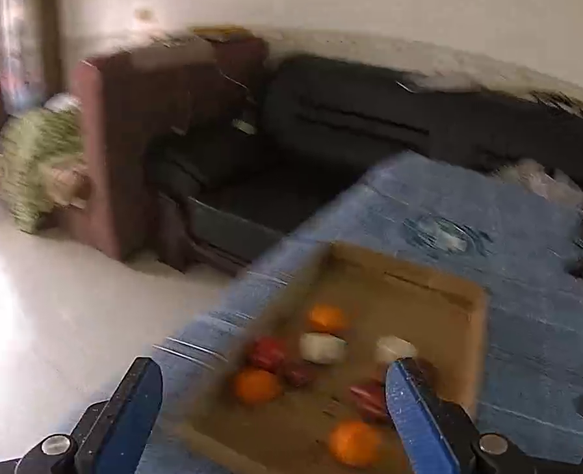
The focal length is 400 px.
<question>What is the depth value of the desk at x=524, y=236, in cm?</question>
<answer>61.7 centimeters</answer>
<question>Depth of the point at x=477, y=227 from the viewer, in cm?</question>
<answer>63.4 centimeters</answer>
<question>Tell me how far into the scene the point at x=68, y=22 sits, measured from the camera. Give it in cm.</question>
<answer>265.3 centimeters</answer>
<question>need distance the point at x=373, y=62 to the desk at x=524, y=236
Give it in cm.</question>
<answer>136.6 centimeters</answer>
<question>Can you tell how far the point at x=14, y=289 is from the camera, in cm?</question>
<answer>152.7 centimeters</answer>
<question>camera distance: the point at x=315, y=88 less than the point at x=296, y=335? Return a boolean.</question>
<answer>false</answer>
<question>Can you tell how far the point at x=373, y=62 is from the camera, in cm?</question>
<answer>171.9 centimeters</answer>
